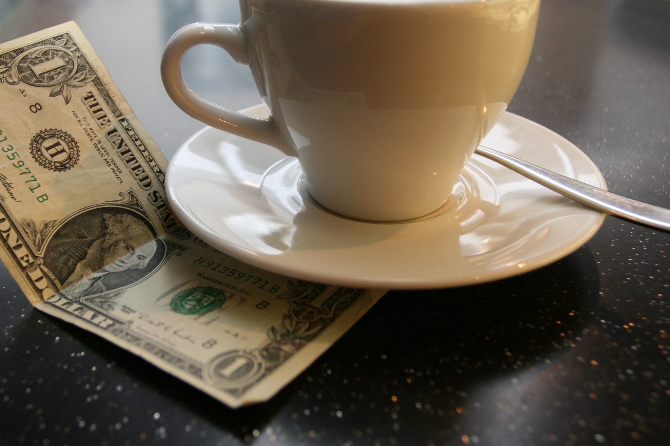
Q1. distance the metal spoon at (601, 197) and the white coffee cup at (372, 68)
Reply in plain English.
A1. 3.1 in

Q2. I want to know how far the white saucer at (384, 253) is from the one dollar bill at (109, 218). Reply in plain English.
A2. About 3.5 in, straight-line.

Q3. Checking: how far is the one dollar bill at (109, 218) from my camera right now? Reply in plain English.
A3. The camera is 9.6 in from the one dollar bill at (109, 218).

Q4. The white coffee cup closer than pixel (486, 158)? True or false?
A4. True

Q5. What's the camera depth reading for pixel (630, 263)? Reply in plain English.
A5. About 9.1 in.

